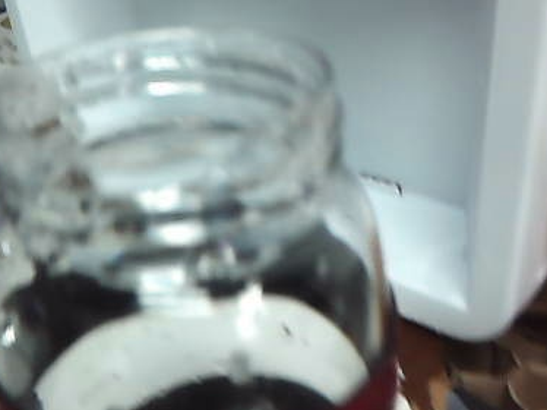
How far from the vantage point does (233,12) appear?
287 millimetres

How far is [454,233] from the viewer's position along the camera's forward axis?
0.827 ft

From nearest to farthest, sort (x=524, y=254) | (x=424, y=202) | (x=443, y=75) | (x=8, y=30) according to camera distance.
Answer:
(x=524, y=254) → (x=443, y=75) → (x=424, y=202) → (x=8, y=30)

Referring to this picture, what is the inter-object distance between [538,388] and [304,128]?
0.446 feet

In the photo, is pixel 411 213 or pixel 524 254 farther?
pixel 411 213

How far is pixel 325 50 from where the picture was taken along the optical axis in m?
0.27

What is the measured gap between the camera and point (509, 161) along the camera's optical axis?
0.19 meters

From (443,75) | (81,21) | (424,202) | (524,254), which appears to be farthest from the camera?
(81,21)

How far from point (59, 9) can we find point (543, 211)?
9.06 inches

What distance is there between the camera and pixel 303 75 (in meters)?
0.28

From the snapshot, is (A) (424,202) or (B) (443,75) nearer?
(B) (443,75)

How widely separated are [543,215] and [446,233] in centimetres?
4.9

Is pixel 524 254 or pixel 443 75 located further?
pixel 443 75

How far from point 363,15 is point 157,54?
117 millimetres

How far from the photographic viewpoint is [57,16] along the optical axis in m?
0.31

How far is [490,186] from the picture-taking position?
0.644 ft

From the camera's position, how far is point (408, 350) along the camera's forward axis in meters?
0.23

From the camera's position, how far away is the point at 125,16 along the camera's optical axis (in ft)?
1.07

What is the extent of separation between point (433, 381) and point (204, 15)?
0.597ft

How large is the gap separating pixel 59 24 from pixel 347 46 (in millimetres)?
144

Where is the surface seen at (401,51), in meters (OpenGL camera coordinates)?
(0.046, 0.055, -0.247)

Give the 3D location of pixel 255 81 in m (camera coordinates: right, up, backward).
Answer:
(-0.008, 0.055, -0.297)

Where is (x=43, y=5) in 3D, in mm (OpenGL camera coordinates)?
(-107, 93, -309)
